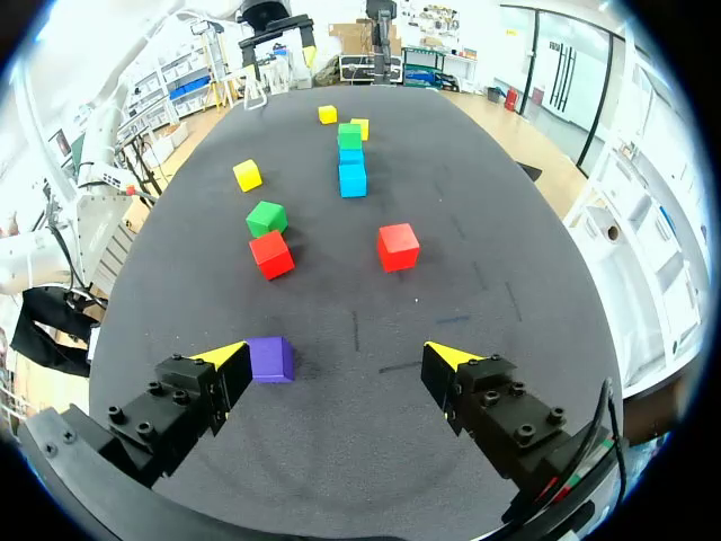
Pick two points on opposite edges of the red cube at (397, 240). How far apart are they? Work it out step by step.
Real size ≈ 4.0 cm
Edges: (394, 225), (403, 268)
Apparent size = √((403 - 394)² + (268 - 225)²) = 44 px
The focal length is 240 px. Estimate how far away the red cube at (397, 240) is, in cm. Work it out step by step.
Distance from the camera = focal length × real size / apparent size = 240 × 4.0 / 44 = 21.8 cm
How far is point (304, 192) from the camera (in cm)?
29.5
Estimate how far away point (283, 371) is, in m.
0.14
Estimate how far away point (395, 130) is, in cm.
39.9
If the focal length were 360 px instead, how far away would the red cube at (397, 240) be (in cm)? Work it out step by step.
Distance from the camera = focal length × real size / apparent size = 360 × 4.0 / 44 = 32.7 cm
